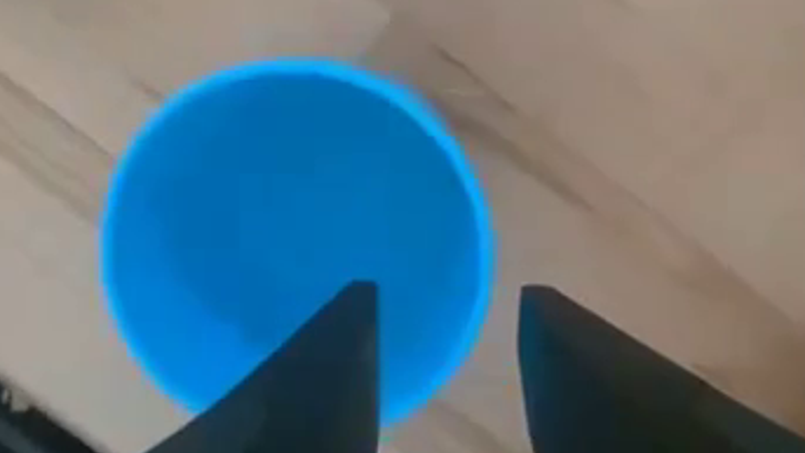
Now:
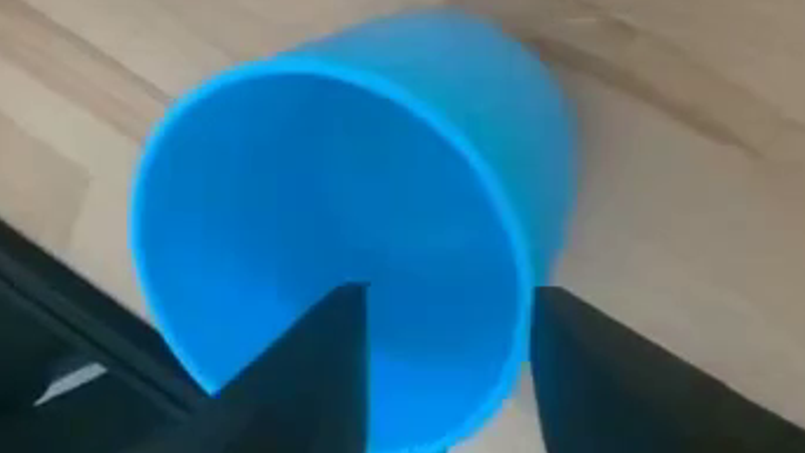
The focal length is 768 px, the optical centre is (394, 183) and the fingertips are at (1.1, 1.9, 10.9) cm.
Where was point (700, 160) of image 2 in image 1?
[559, 219]
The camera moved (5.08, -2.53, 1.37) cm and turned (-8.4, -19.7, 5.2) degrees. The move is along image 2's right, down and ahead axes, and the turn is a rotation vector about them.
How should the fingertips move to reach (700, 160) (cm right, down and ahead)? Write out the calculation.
In image 1: (559, 219)
Lens distortion: small
With the camera's turn undone = (559, 219) rotated by (8.4, 19.7, -5.2) degrees = (870, 71)
Parallax in x = 870 − 700 = 170 px
Pixels from centre = 870 − 394 = 476 px
Depth = (focal length × move right − pixels from centre × move ahead) ÷ parallax = (768 × 5.08 − 476 × 1.37) ÷ 170 = (3901.44 − 652.12) ÷ 170 = 3249.32 ÷ 170 = 19.1 cm
Right of the camera = (x − centre x) × depth ÷ focal length = (700 − 394) × 19.1 ÷ 768 = 7.6 cm
Down from the camera = (y − centre y) × depth ÷ focal length = (160 − 183) × 19.1 ÷ 768 = -0.6 cm
From the fingertips = (right, down, depth) − fingertips = (7.6, -0.6, 19.1) − (1.1, 1.9, 10.9) = (6.5, -2.5, 8.2) cm
Between the fingers? no
